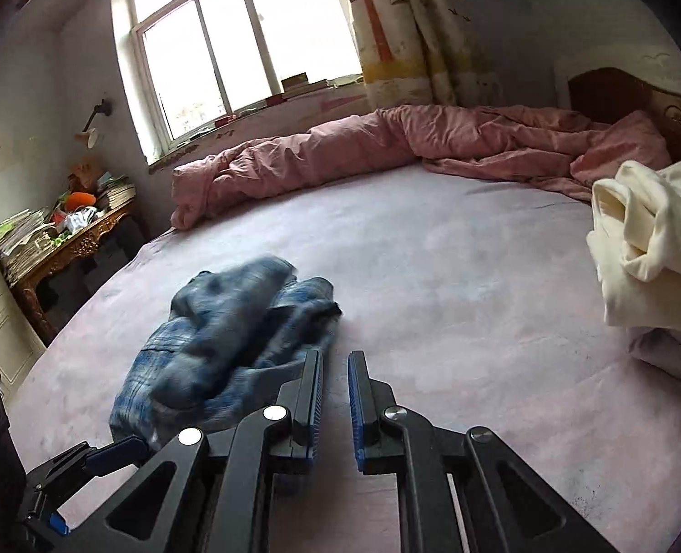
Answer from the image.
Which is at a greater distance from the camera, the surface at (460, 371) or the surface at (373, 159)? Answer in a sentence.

Comparing the surface at (373, 159) and the surface at (460, 371), the more distant object is the surface at (373, 159).

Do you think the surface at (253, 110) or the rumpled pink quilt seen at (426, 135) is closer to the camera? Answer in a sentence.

Between the rumpled pink quilt seen at (426, 135) and the surface at (253, 110), the nearer to the camera turns out to be the rumpled pink quilt seen at (426, 135).

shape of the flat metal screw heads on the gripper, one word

Round

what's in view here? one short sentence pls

A bed with a pink quilt, a blue plaid garment, folded cream fabric, a window with a curtain, a cluttered side table and black gripper jaws.

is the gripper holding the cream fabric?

No, it's off to the right.

